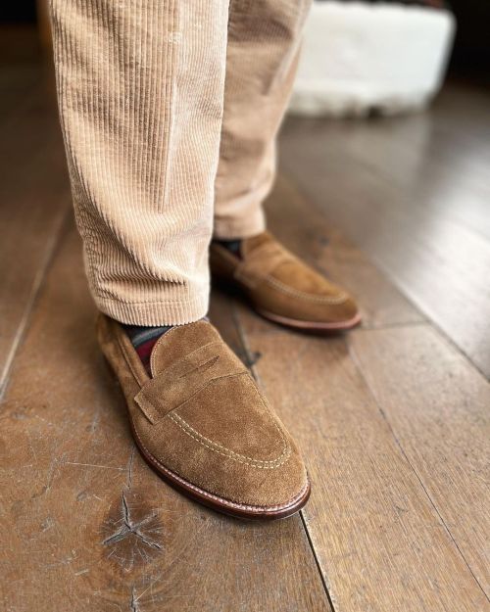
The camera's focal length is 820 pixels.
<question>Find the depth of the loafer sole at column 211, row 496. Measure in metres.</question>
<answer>0.678 m</answer>
